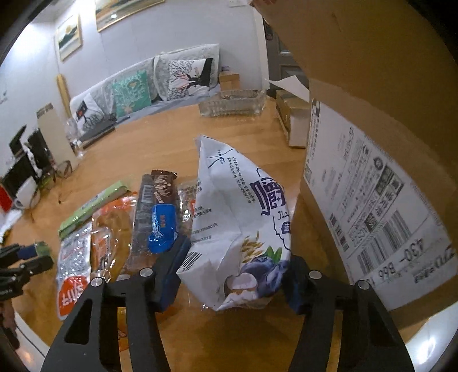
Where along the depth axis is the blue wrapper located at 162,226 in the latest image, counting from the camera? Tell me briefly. Estimated at 137 mm.
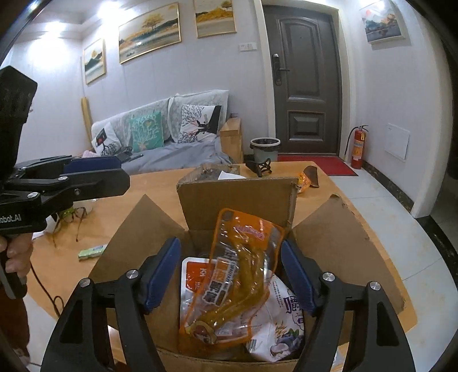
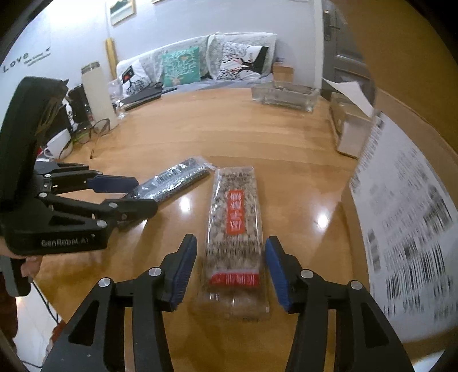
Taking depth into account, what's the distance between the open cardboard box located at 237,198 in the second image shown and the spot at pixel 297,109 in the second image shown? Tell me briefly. About 2042 mm.
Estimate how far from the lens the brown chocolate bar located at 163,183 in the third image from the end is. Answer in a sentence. The camera is 181 mm from the brown chocolate bar located at 163,183 in the third image from the end.
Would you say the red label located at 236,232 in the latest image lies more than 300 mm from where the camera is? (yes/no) No.
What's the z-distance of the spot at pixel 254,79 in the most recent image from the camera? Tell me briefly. The depth is 1171 mm.
